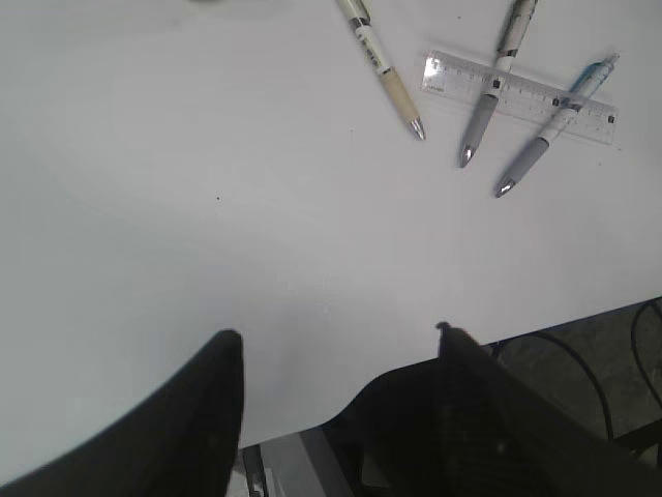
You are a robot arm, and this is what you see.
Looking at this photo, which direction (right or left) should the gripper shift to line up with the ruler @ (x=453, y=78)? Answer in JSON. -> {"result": "right"}
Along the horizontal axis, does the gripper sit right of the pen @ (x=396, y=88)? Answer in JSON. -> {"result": false}
